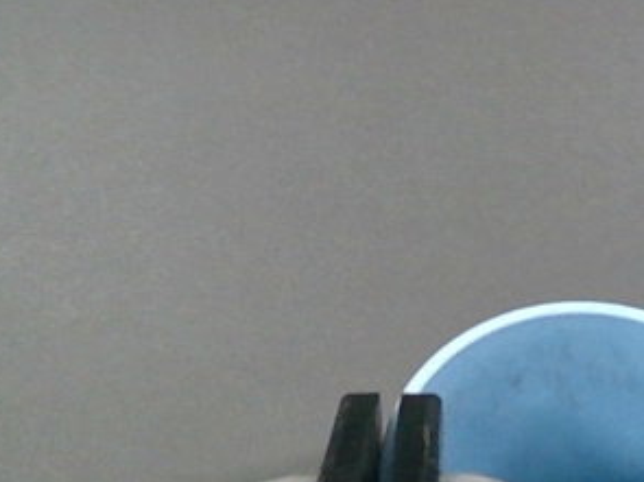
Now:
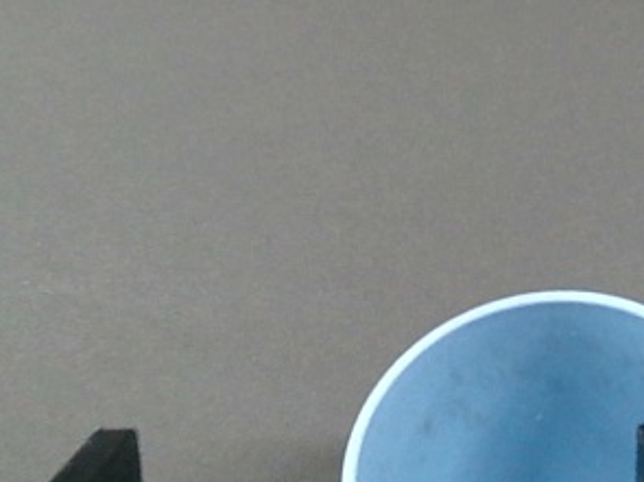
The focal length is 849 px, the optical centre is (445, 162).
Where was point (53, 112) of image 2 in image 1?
[85, 173]
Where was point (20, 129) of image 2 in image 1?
[58, 197]
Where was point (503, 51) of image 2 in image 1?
[507, 34]
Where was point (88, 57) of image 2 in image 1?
[103, 110]
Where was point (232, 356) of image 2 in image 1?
[315, 380]
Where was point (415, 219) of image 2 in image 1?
[455, 220]
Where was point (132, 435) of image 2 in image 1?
on the gripper
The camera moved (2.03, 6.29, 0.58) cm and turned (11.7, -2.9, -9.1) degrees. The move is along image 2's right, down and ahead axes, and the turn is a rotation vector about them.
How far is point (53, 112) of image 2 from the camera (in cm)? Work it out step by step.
Same point in image 1: (85, 173)
Lens distortion: small
Corrected for the turn = (85, 173) rotated by (-11.7, 2.9, 9.1) degrees = (118, 292)
Disparity in y = 292 - 112 = 180 px
Pixels from centre = 292 - 162 = 130 px
Depth = (focal length * move down - pixels from centre * move ahead) / disparity = (849 * 6.29 - 130 * 0.58) / 180 = (5340.21 - 75.4) / 180 = 5264.81 / 180 = 29.2 cm
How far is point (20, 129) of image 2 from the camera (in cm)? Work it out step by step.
Same point in image 1: (58, 197)
Lens distortion: small
Corrected for the turn = (58, 197) rotated by (-11.7, 2.9, 9.1) degrees = (86, 312)
Disparity in y = 312 - 129 = 183 px
Pixels from centre = 312 - 162 = 150 px
Depth = (focal length * move down - pixels from centre * move ahead) / disparity = (849 * 6.29 - 150 * 0.58) / 183 = (5340.21 - 87) / 183 = 5253.21 / 183 = 28.7 cm
